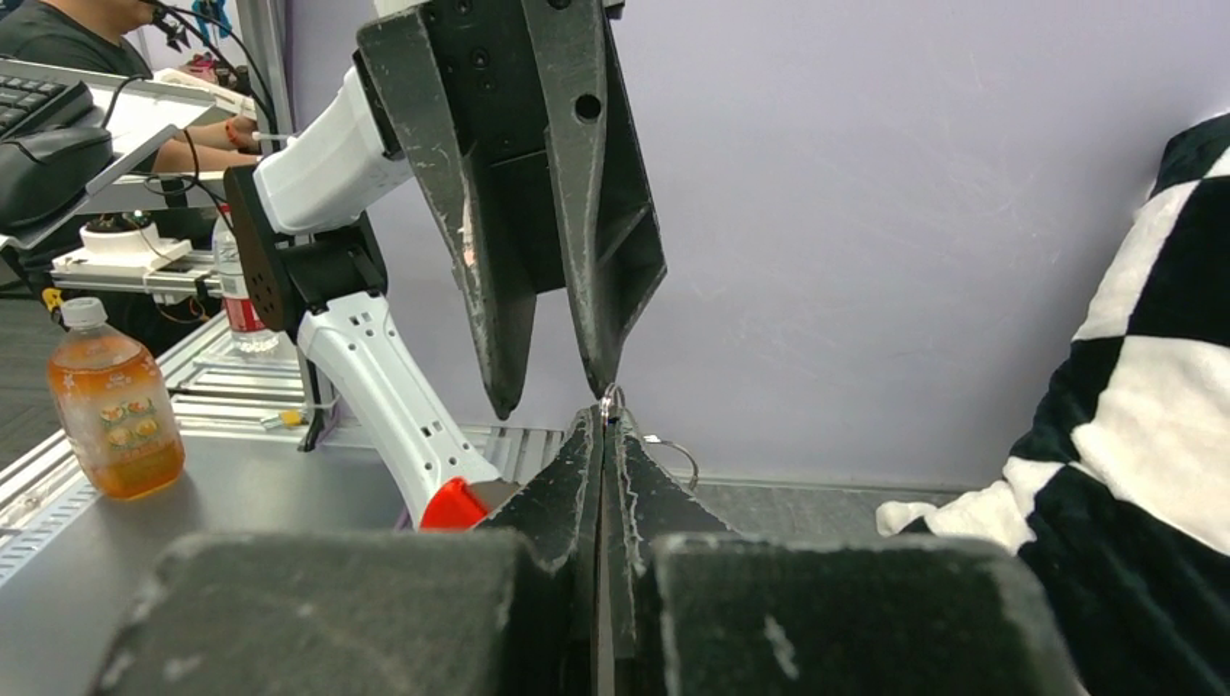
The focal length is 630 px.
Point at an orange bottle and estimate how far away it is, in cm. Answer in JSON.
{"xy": [105, 376], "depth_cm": 58.1}
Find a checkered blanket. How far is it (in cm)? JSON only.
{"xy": [1104, 508], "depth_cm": 46.5}
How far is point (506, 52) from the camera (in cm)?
19.0
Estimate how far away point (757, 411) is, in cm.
79.1
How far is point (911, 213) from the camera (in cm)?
67.9
